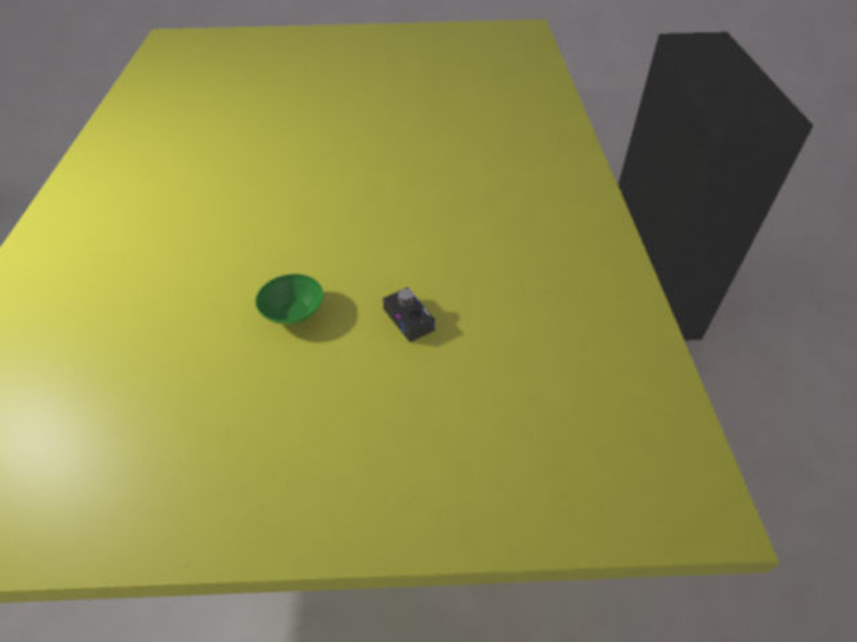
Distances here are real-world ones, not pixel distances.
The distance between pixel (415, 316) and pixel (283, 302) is 19cm.
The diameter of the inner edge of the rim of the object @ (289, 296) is 9cm.
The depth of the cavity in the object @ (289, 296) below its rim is 3cm.
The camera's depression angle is 48 deg.
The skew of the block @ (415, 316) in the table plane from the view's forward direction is 31 deg.
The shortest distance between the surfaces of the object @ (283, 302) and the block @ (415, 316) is 8cm.
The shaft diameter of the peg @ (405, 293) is 2cm.
